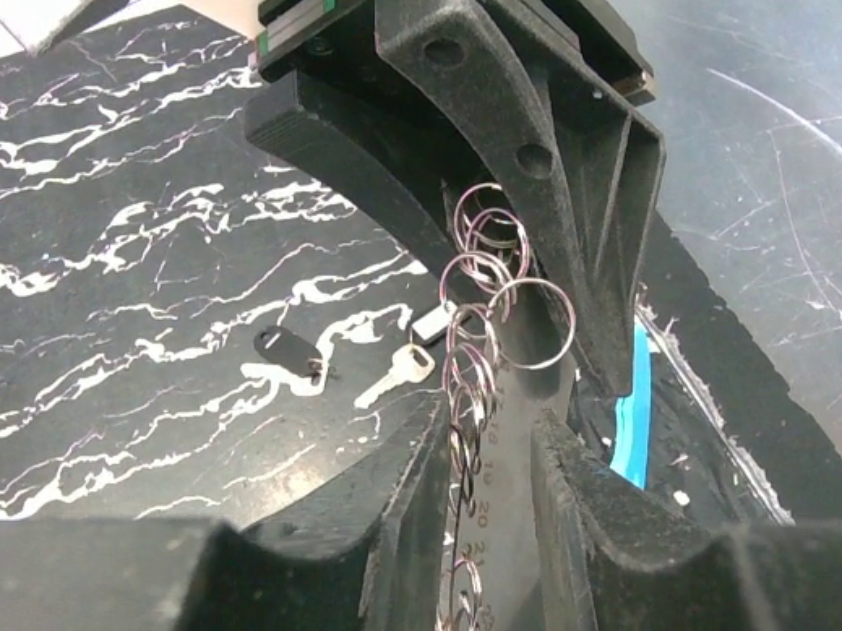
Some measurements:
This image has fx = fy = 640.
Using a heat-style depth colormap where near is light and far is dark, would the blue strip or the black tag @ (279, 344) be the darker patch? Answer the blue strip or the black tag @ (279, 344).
the black tag

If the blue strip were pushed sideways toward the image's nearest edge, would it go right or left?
right

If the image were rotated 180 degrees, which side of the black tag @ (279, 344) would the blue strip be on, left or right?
left

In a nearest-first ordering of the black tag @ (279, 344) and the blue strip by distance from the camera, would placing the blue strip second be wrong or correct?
wrong

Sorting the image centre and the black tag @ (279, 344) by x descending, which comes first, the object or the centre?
the centre

